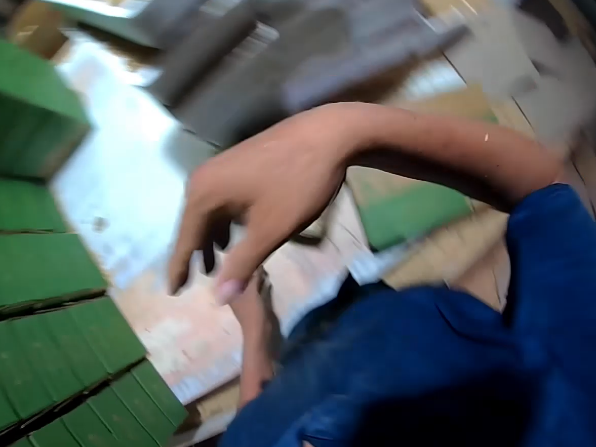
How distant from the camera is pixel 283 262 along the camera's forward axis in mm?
697

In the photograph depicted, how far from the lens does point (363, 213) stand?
65.5 cm

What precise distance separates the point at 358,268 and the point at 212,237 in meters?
0.54

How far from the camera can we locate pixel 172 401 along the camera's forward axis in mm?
662

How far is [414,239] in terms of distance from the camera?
2.293 ft

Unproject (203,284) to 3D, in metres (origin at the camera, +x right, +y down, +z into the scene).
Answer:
(-0.221, 0.144, 0.700)

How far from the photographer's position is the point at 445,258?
2.361 ft

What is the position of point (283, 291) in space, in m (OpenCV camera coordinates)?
(-0.031, 0.152, 0.692)

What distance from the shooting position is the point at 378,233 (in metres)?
0.66

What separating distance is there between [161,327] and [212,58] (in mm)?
645

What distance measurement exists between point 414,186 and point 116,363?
78.7cm

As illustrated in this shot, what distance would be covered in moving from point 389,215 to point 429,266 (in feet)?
0.61

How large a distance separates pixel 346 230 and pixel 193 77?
460mm

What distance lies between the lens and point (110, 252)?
2.354ft

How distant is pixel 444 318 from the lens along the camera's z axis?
8.35 inches

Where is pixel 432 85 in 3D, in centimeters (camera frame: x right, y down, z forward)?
(34.8, -34.9, 68.2)

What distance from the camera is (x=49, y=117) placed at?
1.999ft
